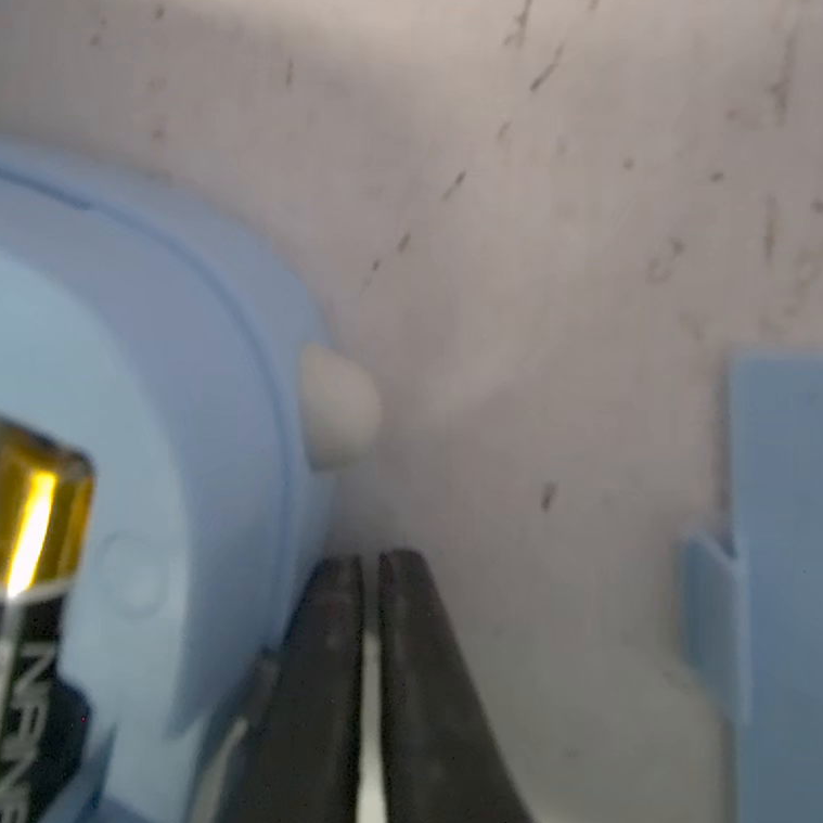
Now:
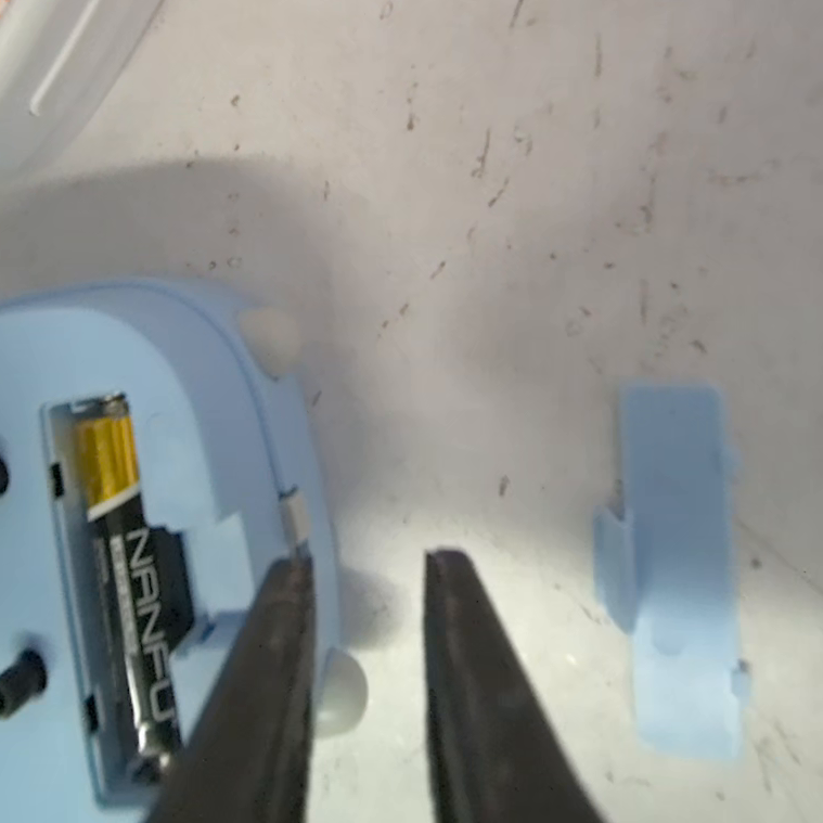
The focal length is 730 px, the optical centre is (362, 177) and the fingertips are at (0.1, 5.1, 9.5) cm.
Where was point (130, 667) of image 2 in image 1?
out of view
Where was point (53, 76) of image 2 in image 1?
out of view
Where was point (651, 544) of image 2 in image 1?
[773, 588]
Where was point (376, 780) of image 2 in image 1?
out of view
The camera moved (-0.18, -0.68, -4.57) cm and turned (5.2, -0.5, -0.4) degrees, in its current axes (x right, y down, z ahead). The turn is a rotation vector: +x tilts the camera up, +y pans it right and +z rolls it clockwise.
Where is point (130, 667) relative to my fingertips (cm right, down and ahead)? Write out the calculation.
In image 1: out of view, so can't triangulate
Estimated depth: about 11.4 cm
Right of the camera: about -3.6 cm
Down from the camera: about 7.1 cm
From the fingertips = (right, down, depth) - fingertips = (-3.6, 7.1, 11.4) - (0.1, 5.1, 9.5) = (-3.7, 2.0, 1.9) cm
If I closed now, would that point be between the fingertips? no
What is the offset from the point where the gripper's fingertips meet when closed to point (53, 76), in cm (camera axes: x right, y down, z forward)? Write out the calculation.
In image 1: out of view, so can't triangulate
Estimated depth: about 13.5 cm
Right of the camera: about -5.7 cm
Down from the camera: about -1.7 cm
From the fingertips = (right, down, depth) - fingertips = (-5.7, -1.7, 13.5) - (0.1, 5.1, 9.5) = (-5.8, -6.8, 4.0) cm
If I closed now, would that point be between the fingertips? no
